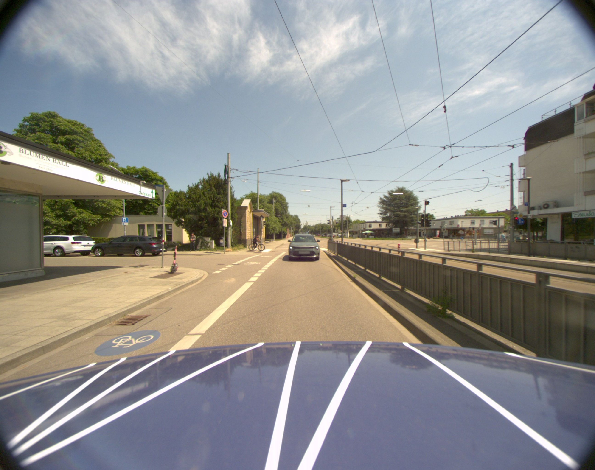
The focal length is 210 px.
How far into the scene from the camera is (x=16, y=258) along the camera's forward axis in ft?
20.8

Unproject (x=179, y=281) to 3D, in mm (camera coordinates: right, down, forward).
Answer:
(-4216, 1562, 7365)

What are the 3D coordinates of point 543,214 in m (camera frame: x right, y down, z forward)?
(23.63, -2.19, 20.21)

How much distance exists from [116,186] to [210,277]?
178 inches

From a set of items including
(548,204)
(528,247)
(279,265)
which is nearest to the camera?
(279,265)

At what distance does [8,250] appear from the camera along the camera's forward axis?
6.15 metres

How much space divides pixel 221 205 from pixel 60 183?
12.5 meters

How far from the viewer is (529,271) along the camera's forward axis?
8632mm

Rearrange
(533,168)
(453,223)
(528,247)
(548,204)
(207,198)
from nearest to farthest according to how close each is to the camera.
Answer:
(528,247) → (207,198) → (548,204) → (533,168) → (453,223)

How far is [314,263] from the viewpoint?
36.1 feet

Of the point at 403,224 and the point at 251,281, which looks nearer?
the point at 251,281

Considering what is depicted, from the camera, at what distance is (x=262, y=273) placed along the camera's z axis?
894 centimetres

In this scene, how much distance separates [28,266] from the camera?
6.61 meters

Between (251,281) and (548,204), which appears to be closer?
(251,281)

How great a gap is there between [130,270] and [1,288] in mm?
3562

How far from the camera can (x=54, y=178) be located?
545 cm

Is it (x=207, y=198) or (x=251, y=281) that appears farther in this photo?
(x=207, y=198)

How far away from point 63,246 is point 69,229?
43.0 feet

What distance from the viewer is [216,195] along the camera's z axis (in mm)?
18977

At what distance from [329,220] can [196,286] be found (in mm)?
16432

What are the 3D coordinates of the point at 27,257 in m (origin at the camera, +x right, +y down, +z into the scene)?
(-8.55, 0.64, 6.59)

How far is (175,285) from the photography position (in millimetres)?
6814

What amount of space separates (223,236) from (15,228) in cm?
1245
